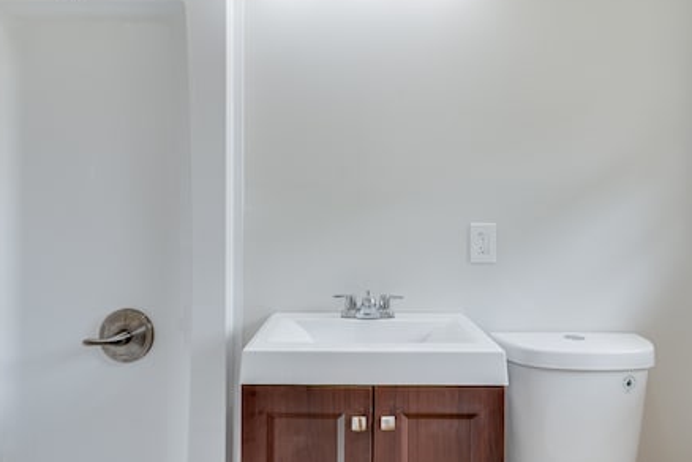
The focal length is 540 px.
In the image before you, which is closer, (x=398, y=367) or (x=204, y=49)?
(x=398, y=367)

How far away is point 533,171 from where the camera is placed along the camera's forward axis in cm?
160

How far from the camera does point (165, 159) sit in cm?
160

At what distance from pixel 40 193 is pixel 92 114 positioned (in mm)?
280

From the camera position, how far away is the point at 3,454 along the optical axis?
162 centimetres

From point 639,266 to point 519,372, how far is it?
1.72ft

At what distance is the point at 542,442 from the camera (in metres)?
1.42

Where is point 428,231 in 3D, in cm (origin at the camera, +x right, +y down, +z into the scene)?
(25, 0, 162)

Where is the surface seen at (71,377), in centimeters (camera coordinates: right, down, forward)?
(-81, 43, 162)

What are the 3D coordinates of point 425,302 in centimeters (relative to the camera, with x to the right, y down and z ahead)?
(24, 22, 162)

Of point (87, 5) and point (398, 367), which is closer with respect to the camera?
point (398, 367)

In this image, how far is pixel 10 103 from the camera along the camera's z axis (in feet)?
5.26

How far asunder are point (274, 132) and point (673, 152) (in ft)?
3.94

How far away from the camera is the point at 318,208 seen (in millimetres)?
1622

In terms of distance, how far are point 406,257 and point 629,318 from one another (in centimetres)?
69

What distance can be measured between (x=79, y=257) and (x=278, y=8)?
95 centimetres

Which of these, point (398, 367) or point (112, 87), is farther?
point (112, 87)

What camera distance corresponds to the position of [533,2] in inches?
62.1

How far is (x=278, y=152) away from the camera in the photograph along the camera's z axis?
1618 mm

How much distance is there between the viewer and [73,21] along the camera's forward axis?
159 centimetres

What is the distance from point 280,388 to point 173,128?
0.83 m
